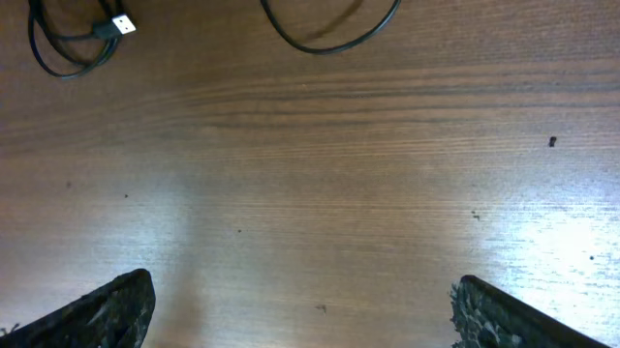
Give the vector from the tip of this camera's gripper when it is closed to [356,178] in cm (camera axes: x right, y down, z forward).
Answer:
(3.9, -3.1, 15.4)

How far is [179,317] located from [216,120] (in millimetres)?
240

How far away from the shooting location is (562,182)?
0.705ft

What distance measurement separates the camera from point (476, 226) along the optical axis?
0.24 meters

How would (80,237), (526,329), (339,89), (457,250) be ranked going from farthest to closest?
(80,237)
(457,250)
(339,89)
(526,329)

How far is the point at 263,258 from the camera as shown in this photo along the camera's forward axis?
29.8 centimetres

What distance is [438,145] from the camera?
226mm

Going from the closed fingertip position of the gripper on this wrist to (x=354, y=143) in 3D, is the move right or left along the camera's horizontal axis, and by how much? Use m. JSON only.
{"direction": "right", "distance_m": 0.036}

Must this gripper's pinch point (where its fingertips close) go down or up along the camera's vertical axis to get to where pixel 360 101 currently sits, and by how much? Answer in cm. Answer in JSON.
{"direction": "up", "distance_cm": 8.7}

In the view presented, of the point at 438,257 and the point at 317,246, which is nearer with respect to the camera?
the point at 438,257

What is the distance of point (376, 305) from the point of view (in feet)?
0.94

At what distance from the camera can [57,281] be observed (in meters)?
0.39

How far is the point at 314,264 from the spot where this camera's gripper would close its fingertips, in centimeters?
19.8

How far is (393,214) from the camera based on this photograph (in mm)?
252

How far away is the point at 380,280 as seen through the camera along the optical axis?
0.907ft

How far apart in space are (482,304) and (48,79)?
1.206 ft

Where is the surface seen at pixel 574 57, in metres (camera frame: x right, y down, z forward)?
(0.163, -0.071, 0.189)

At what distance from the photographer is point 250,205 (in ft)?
0.92

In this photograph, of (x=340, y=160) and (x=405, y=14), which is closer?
(x=405, y=14)

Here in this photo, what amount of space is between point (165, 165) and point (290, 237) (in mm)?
132

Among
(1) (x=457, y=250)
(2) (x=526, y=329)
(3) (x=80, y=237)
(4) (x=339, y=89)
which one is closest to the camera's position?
(2) (x=526, y=329)

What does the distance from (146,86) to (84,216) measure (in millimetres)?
173

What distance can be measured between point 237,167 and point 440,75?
0.17 m

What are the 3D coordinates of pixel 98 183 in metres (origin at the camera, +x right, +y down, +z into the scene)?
(-0.210, 0.010, 0.313)

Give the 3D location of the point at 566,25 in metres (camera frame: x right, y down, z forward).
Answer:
(0.154, -0.088, 0.185)

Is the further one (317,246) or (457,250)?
(317,246)

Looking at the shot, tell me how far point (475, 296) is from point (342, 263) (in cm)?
20.1
